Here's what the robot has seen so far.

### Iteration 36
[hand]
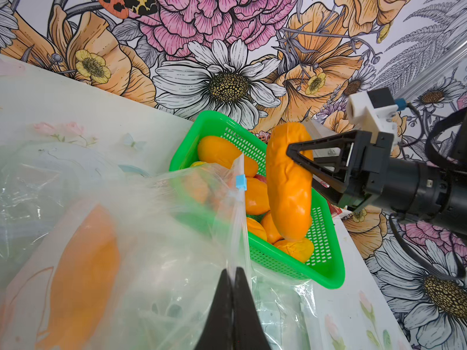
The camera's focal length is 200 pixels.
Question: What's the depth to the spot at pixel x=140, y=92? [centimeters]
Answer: 44.7

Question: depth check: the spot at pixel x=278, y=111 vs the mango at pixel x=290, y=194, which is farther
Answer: spot at pixel x=278, y=111

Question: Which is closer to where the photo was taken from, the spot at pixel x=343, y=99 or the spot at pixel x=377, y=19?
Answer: spot at pixel x=377, y=19

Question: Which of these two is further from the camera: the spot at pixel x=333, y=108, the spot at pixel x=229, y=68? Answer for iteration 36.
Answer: spot at pixel x=333, y=108


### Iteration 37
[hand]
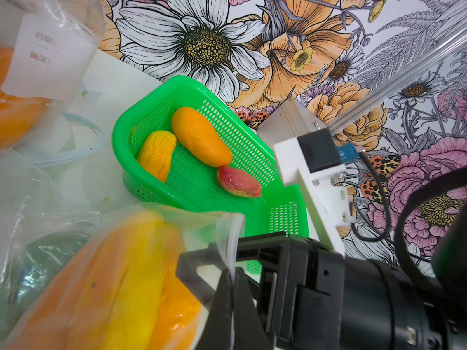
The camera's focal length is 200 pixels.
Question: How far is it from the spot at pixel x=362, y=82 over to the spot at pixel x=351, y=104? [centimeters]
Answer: 9.3

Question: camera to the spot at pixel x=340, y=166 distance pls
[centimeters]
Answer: 14.6

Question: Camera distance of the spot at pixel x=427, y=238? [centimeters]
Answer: 54.9

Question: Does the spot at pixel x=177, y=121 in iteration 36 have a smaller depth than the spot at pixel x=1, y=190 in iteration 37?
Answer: no

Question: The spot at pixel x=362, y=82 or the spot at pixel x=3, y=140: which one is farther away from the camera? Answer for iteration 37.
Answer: spot at pixel x=362, y=82

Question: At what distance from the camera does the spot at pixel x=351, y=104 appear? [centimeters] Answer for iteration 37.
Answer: 71.9

